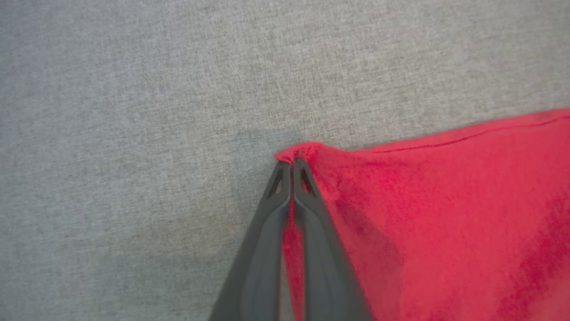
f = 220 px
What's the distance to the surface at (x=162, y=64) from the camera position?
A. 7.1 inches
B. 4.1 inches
B
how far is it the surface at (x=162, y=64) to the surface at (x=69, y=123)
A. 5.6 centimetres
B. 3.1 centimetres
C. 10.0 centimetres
A
